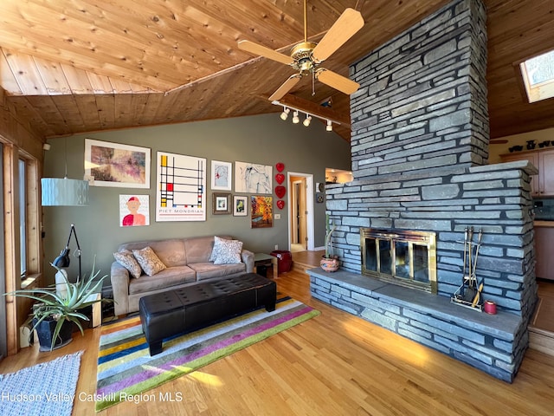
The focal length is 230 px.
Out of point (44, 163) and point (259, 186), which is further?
point (259, 186)

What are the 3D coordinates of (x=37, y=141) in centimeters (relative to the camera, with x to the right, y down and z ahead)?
(-293, -81, 280)

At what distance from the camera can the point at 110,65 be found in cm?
216

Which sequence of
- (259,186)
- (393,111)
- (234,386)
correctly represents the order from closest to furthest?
(234,386) → (393,111) → (259,186)

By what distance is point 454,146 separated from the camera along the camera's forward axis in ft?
7.88

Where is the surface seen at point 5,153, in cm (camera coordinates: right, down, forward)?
(-253, -50, 213)

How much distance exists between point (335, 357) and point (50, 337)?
2705mm

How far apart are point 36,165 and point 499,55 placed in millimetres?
6021

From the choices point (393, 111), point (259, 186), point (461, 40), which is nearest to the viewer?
point (461, 40)

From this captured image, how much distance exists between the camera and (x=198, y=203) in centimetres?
430

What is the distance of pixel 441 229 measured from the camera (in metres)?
2.46

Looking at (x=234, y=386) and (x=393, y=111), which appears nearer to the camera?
(x=234, y=386)

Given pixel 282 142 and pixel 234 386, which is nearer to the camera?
pixel 234 386

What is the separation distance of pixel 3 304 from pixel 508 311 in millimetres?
4544

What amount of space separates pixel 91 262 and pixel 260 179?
3283 millimetres

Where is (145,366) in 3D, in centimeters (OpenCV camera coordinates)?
(-114, 138, 199)

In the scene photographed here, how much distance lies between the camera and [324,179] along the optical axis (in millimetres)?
6336

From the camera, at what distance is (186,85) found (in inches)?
109

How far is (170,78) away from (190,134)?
1689 mm

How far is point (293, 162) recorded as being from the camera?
569cm

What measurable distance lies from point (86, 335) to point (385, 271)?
3.57m

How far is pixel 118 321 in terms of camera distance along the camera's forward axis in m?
2.80

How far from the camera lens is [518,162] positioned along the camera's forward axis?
196 centimetres
